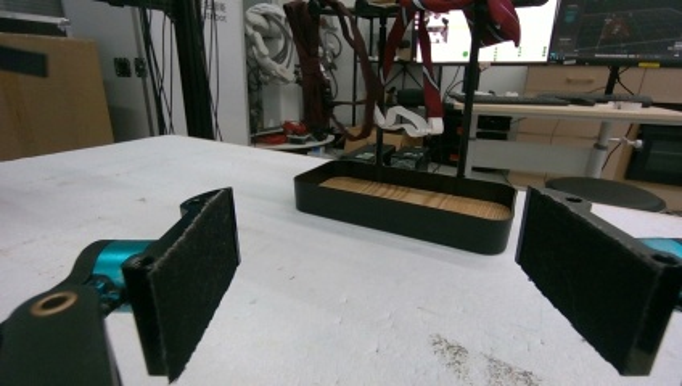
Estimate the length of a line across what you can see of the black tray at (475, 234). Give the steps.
Actual span ≈ 18.7 cm
Opposite edges: (295, 189), (511, 221)
Span in pixels = √((511 - 295)² + (221 - 189)²) = 218 px
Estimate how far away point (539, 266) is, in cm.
9.1
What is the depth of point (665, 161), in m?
2.00
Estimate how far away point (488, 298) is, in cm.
21.7
